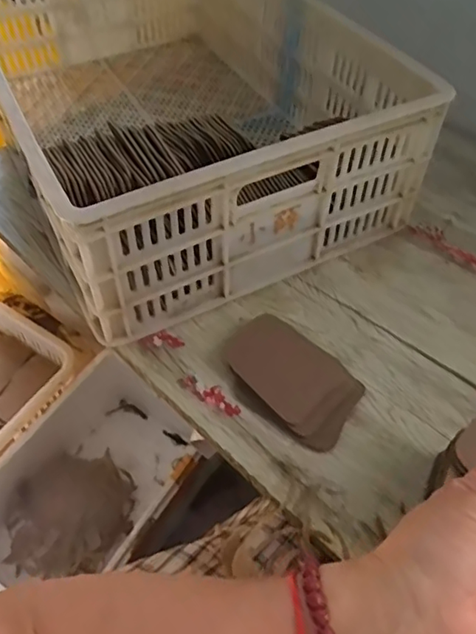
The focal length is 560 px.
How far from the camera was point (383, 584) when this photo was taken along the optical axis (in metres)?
0.28

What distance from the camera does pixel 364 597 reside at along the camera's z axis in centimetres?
28.1

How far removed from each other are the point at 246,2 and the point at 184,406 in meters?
0.68

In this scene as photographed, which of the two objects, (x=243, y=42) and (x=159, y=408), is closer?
(x=243, y=42)

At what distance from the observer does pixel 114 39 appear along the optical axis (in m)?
1.00

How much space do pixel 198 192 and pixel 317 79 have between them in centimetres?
39.1

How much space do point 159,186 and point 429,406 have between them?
0.33 meters

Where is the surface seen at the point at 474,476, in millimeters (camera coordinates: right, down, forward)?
(140, 94, 343)

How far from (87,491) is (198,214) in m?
0.67

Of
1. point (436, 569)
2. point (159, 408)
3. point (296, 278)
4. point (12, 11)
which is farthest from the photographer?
point (159, 408)

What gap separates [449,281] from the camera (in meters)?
0.66

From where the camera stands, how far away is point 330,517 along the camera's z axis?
486 mm

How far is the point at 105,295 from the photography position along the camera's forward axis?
0.53 m

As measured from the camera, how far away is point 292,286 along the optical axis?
2.102 feet

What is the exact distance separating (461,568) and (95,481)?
836 millimetres

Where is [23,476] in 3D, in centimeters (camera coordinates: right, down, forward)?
(-37.2, 27.6, 98.5)

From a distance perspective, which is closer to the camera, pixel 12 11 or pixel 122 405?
pixel 12 11

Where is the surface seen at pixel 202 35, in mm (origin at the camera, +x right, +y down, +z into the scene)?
(-71, -570, 1088)

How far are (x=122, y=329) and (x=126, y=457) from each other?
1.954ft

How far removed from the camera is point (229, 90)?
942 mm

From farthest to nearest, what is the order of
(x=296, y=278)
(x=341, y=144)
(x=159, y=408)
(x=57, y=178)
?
(x=159, y=408), (x=296, y=278), (x=341, y=144), (x=57, y=178)

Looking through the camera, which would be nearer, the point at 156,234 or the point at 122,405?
the point at 156,234

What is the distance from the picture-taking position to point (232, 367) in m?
0.55
